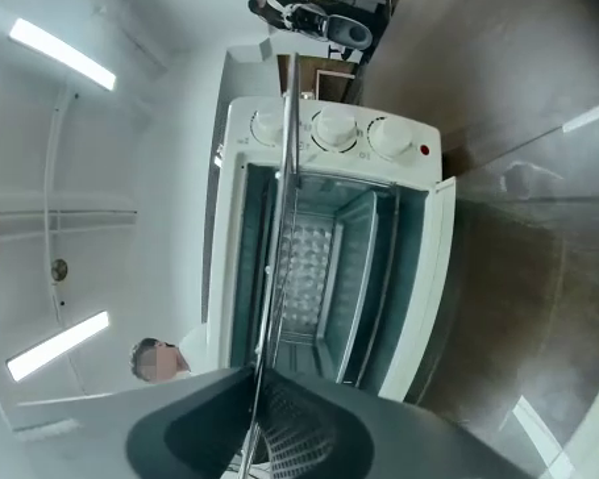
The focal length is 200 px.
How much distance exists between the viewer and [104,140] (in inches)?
71.95

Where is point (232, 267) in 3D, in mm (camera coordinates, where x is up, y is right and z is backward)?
(-30, -74, -209)

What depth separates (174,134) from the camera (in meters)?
2.509

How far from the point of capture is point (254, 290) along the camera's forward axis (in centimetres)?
27.8

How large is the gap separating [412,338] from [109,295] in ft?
11.771

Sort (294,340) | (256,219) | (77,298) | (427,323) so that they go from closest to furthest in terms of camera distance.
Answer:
(427,323)
(256,219)
(294,340)
(77,298)

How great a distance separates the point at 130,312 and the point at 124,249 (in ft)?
3.735

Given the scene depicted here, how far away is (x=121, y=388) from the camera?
79.85 inches

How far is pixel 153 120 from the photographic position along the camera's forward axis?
2.444 meters

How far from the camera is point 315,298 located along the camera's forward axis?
46.4 centimetres

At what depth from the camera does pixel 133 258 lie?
2501mm

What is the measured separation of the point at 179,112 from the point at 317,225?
3324mm

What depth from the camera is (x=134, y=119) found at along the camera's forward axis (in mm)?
2266

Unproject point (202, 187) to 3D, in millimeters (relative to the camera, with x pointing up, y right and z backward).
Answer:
(783, -1353, -2614)

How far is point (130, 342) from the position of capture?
95.42 inches

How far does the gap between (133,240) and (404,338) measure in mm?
3570

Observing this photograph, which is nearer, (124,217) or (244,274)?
(244,274)

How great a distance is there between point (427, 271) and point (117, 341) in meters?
3.987

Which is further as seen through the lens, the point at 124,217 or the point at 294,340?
the point at 124,217

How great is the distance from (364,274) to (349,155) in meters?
0.146

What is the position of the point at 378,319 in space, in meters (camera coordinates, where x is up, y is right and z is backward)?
(-0.112, 0.119, -0.276)

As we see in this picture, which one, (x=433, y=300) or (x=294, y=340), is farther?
(x=294, y=340)

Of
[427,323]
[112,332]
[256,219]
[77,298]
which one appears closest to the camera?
[427,323]
